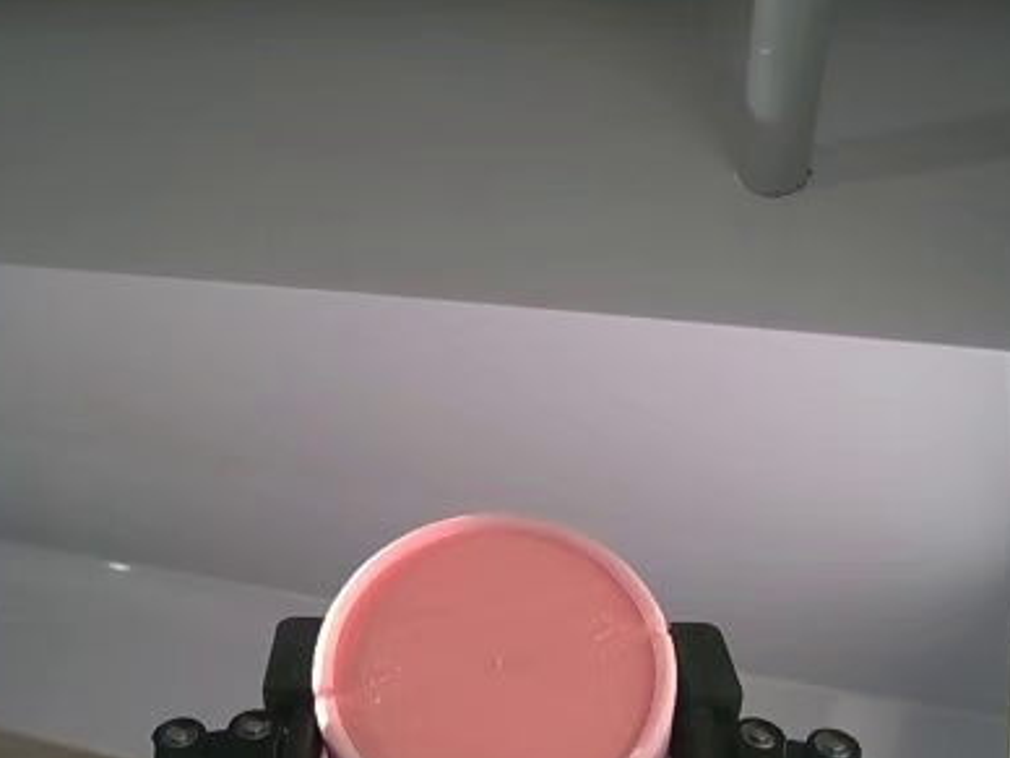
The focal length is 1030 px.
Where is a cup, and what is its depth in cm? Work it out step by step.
Pixel: (488, 673)
Endpoints: (313, 692), (675, 692)
Span in pixels = 675 − 313 = 362 px
Real span ≈ 5.3 cm
Distance from the camera = focal length × real span / span in pixels = 1030 × 5.3 / 362 = 15.1 cm
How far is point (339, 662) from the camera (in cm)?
15.5
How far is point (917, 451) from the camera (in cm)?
70.2
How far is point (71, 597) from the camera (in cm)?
123.0
